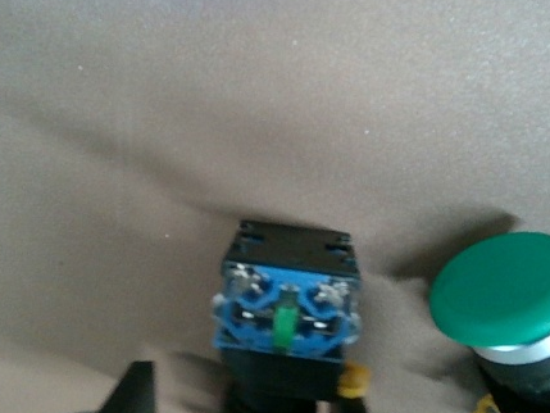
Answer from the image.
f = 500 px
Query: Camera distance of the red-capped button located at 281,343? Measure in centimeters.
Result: 11.8 cm
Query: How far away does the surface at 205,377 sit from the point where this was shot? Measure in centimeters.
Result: 16.1 cm
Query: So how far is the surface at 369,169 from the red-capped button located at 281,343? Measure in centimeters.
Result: 5.1 cm
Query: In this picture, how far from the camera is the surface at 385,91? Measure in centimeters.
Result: 12.6 cm
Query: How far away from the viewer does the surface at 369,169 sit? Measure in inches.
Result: 5.3 in
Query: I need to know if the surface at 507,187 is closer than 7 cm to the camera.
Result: No
